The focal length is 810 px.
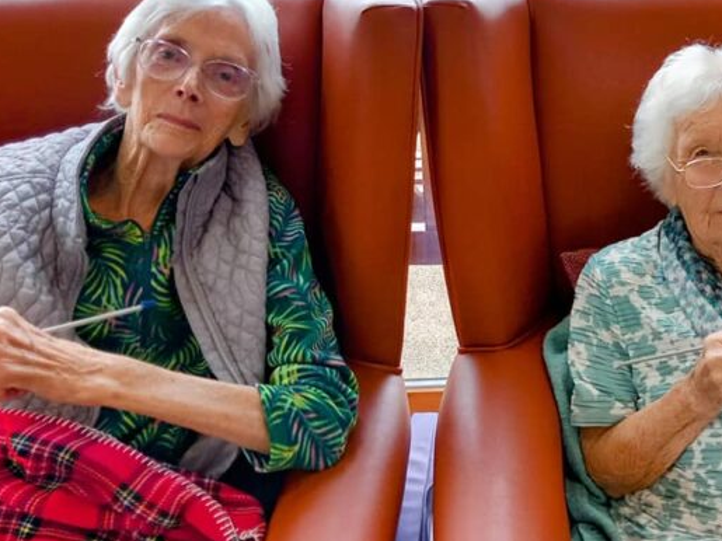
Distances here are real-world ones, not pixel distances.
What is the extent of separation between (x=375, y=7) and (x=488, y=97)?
0.22 metres

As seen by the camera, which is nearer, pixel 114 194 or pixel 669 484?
pixel 669 484

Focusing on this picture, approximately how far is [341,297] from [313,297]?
0.33 ft

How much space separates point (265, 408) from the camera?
108cm

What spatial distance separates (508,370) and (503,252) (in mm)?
191

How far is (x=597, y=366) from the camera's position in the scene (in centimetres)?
116

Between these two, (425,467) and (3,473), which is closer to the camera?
(3,473)

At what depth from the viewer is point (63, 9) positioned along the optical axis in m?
1.44

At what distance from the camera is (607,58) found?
138cm

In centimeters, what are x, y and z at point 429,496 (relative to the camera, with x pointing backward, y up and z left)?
(-136, -38, -12)

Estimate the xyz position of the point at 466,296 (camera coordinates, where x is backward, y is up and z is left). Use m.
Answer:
(-1.33, -0.04, -0.17)

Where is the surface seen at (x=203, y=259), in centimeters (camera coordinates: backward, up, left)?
(-123, 2, 23)

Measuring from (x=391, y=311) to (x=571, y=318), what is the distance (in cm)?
29

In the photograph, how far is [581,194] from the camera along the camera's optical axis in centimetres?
141

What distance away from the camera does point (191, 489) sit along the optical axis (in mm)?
1070

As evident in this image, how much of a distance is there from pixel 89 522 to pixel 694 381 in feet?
2.67

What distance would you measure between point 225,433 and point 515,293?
1.77 feet

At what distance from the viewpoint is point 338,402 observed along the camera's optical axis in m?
1.13

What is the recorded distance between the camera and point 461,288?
1335 mm

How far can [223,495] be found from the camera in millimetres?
1106

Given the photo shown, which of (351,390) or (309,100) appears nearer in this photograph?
(351,390)
